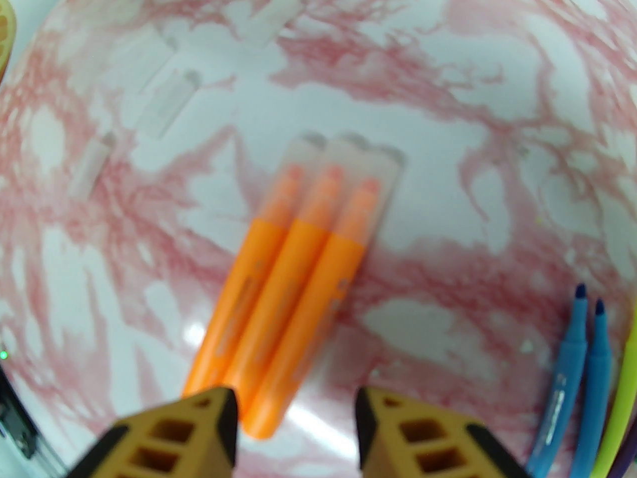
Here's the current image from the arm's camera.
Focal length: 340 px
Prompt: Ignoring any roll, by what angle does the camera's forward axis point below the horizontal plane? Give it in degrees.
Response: Approximately 80 deg

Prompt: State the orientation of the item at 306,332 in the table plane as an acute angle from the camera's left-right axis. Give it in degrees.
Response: Approximately 66 deg

